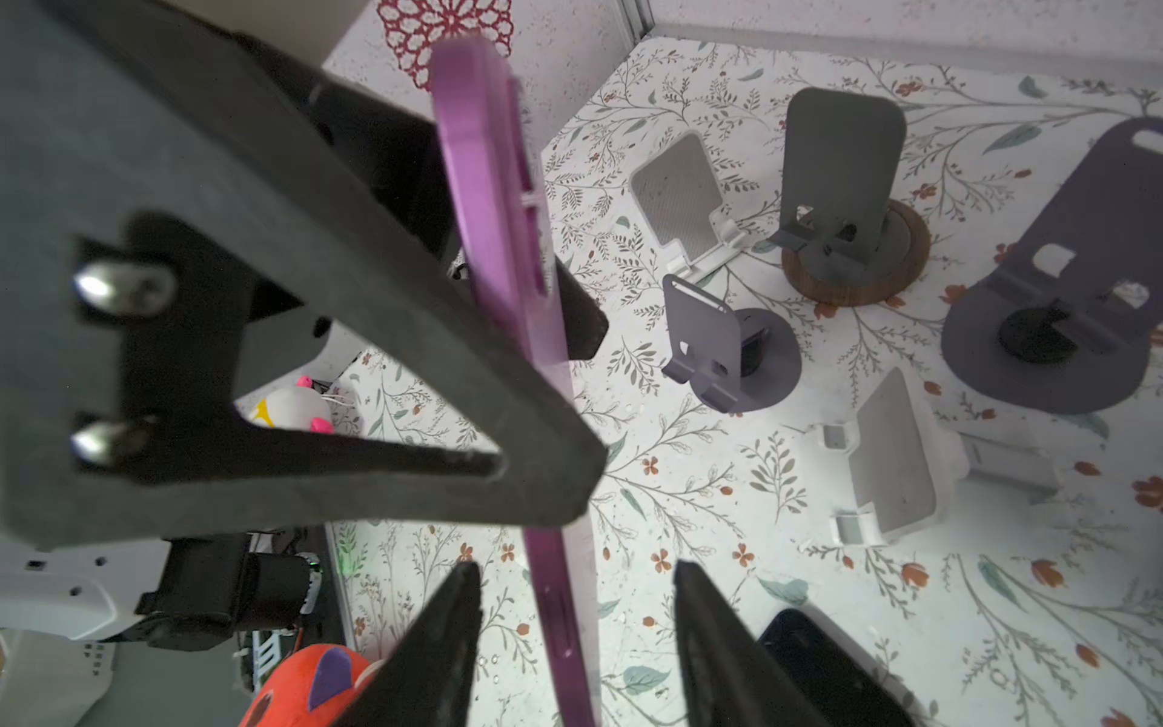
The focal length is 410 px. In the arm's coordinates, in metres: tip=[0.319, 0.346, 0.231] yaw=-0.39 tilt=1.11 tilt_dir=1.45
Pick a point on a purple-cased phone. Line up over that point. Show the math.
Purple-cased phone: at (474, 84)
Going straight down, the gripper lands at: (573, 584)
Offset right in the image ≈ 0.028 m (measured in the arm's xy plane; from this camera angle, the point appears left of the landing spot)
Offset up in the image ≈ 0.046 m
Image right, in the arm's axes = (cos(yaw), sin(yaw)) = (cos(-0.39), sin(-0.39)) = (0.925, -0.380)
Image up, in the arm's axes = (-sin(yaw), cos(yaw)) = (0.380, 0.925)
Move = offset right × image right + offset up × image up = 0.028 × (0.925, -0.380) + 0.046 × (0.380, 0.925) = (0.043, 0.032) m
Goal = tip + move = (0.319, 0.346) + (0.043, 0.032) = (0.362, 0.378) m
Length of the move = √(0.043² + 0.032²) = 0.054 m
Lined up before moving (within 0.02 m)? 0.054 ≥ 0.02, so no
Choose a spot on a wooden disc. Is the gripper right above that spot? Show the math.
Wooden disc: at (838, 294)
Going straight down, the gripper lands at: (573, 584)
Offset right in the image ≈ 0.113 m
Offset up in the image ≈ 0.186 m
Image right, in the arm's axes = (cos(yaw), sin(yaw)) = (cos(-0.39), sin(-0.39)) = (0.925, -0.380)
Image up, in the arm's axes = (-sin(yaw), cos(yaw)) = (0.380, 0.925)
Move = offset right × image right + offset up × image up = 0.113 × (0.925, -0.380) + 0.186 × (0.380, 0.925) = (0.175, 0.129) m
Goal = tip + move = (0.319, 0.346) + (0.175, 0.129) = (0.494, 0.475) m
Length of the move = √(0.175² + 0.129²) = 0.217 m
Lined up (within 0.02 m)? 0.217 ≥ 0.02, so no
